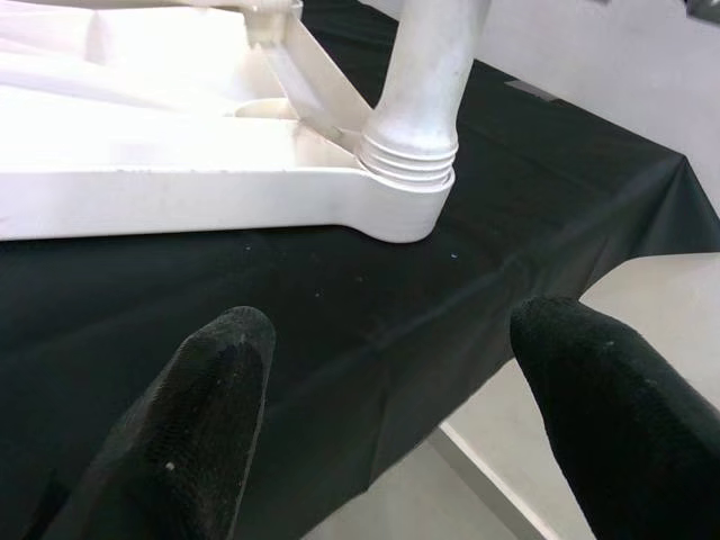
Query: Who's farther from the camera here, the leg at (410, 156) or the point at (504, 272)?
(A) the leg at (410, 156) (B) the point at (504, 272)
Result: (B)
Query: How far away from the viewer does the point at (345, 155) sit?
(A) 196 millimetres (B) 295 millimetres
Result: (B)
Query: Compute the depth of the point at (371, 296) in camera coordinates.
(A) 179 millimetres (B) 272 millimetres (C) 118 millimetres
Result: (B)
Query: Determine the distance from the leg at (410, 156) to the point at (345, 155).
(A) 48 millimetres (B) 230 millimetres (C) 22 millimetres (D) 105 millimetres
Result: (A)
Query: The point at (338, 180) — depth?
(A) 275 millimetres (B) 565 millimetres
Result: (A)
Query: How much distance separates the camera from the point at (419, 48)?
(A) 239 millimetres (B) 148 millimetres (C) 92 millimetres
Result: (A)
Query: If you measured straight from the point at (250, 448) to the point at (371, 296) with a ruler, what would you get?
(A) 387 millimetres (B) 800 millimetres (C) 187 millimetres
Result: (C)
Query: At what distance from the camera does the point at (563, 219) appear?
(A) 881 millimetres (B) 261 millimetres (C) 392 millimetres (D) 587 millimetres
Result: (C)
